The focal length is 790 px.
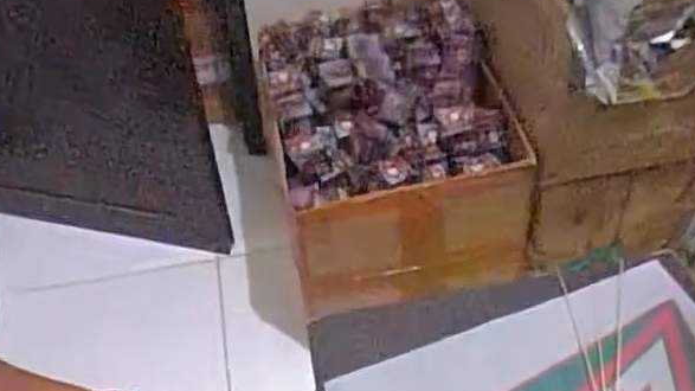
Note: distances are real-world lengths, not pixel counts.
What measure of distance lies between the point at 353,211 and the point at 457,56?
38.2 centimetres

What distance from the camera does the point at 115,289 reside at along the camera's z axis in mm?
1827

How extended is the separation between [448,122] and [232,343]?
712mm

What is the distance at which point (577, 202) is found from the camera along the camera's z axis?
62.51 inches

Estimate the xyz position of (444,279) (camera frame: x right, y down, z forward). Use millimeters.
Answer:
(179, 154, 1457)

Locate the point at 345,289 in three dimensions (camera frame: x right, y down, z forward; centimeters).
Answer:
(-0.4, 17.4, 146.7)

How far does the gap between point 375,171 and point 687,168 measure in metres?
0.588

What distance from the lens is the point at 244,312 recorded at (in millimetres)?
1754

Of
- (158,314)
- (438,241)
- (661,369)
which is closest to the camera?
(661,369)

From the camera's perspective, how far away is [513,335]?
2.541ft

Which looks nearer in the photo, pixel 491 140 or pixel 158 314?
pixel 491 140

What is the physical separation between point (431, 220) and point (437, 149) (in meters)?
0.133

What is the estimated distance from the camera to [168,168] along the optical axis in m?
1.815

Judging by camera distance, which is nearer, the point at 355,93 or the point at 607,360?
the point at 607,360

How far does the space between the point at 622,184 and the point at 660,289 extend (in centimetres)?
77.9

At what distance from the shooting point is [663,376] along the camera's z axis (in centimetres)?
72.9

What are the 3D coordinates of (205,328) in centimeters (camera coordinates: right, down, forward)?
(-32.0, 30.0, 179.0)

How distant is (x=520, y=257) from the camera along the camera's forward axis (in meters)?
1.463

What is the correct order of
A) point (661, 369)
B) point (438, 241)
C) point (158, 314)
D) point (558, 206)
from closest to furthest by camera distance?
point (661, 369) → point (438, 241) → point (558, 206) → point (158, 314)

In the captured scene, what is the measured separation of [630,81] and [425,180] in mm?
373

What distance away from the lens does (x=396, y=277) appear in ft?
4.773

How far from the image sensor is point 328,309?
1.494 m

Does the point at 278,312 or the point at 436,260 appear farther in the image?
the point at 278,312
